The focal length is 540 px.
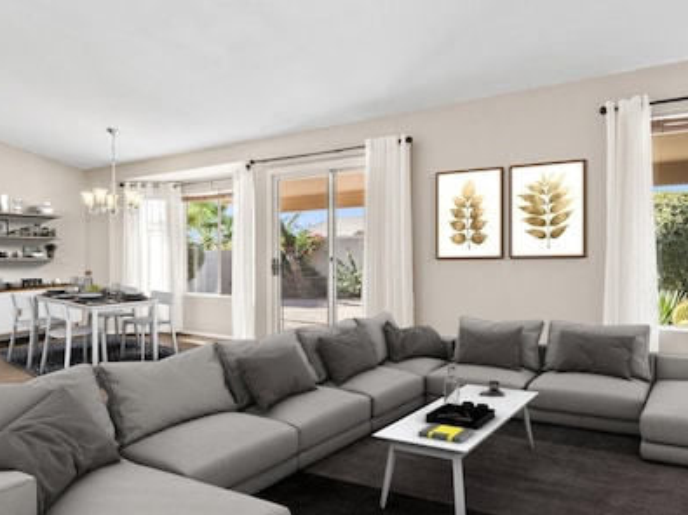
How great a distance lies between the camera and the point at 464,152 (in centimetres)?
542

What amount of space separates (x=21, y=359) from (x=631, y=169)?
277 inches

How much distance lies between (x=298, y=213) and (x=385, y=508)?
4852 mm

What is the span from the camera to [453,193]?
548 centimetres

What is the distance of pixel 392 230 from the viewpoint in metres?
5.78

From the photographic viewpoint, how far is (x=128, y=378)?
284 cm

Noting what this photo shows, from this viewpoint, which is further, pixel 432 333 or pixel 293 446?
pixel 432 333

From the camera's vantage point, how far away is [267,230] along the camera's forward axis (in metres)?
7.19

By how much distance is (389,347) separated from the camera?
4636mm

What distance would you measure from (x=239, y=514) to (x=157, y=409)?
1.07 metres

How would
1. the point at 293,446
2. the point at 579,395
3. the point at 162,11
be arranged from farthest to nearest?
the point at 162,11 > the point at 579,395 > the point at 293,446

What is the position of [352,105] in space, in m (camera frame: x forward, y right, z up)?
(5.74, 0.10, 1.60)

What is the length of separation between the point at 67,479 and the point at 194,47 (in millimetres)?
3831

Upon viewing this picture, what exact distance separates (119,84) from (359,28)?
2872mm

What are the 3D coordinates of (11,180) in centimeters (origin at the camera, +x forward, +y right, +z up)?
(867, -501, 118)

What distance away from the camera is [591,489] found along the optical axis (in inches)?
108

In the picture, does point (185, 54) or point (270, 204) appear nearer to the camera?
point (185, 54)

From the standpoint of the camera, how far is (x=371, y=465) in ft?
10.4

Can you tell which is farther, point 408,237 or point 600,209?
point 408,237

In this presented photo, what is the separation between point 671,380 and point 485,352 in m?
1.36

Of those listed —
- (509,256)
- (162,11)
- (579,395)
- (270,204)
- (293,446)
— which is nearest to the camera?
(293,446)

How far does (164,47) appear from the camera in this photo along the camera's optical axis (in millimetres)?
4909

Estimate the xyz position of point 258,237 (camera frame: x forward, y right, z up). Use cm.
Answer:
(726, -110, 26)
